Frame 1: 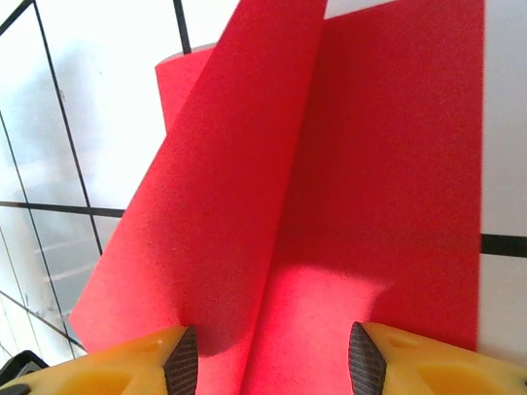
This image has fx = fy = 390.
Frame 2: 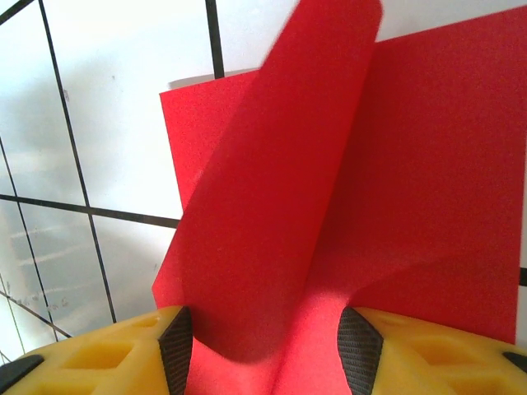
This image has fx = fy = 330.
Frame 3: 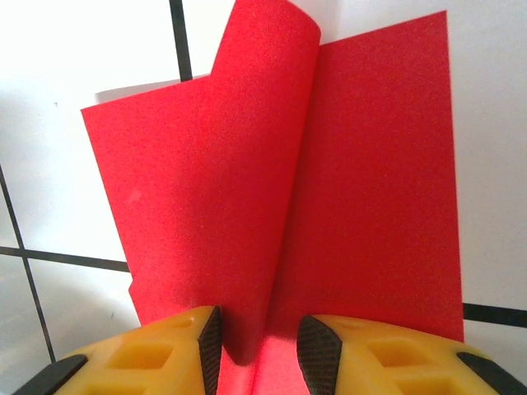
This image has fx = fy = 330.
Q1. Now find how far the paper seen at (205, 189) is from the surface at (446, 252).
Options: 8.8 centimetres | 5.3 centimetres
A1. 5.3 centimetres

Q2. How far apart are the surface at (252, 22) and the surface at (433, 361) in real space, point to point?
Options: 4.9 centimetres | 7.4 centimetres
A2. 7.4 centimetres

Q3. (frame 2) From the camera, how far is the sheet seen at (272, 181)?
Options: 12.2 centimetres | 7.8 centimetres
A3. 7.8 centimetres

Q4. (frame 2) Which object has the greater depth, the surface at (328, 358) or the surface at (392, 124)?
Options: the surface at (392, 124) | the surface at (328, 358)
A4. the surface at (328, 358)

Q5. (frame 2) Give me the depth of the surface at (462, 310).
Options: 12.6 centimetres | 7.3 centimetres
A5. 7.3 centimetres

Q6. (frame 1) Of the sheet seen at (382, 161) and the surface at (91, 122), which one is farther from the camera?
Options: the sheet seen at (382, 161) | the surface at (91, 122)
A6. the surface at (91, 122)

